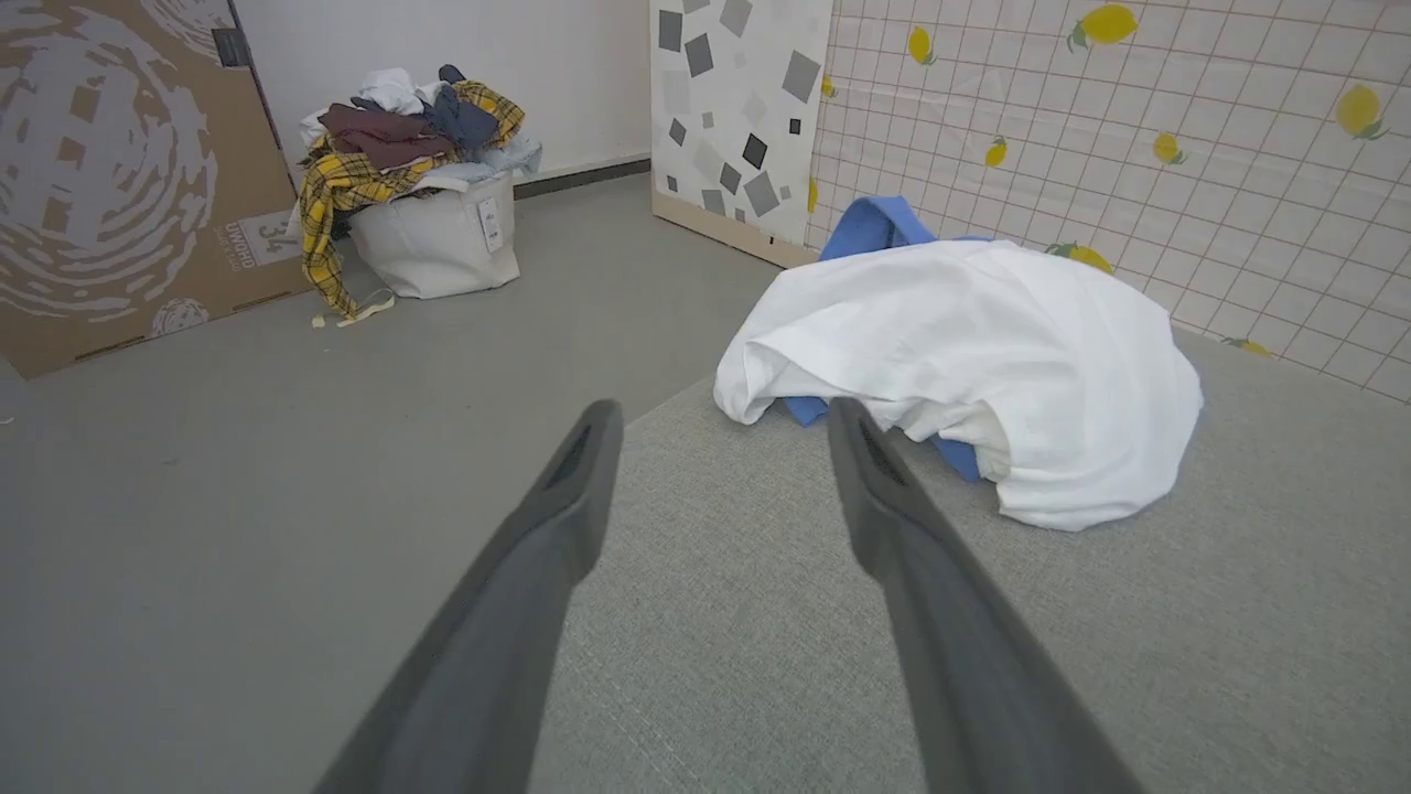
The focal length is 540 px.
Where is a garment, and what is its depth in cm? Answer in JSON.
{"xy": [982, 342], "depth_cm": 26.5}
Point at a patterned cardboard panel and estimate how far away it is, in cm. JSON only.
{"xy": [110, 175], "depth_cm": 89.2}
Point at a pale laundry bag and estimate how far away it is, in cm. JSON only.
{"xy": [434, 236], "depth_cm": 111.2}
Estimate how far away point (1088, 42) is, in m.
0.76
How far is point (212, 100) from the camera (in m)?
0.94
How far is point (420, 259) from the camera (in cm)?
114.5
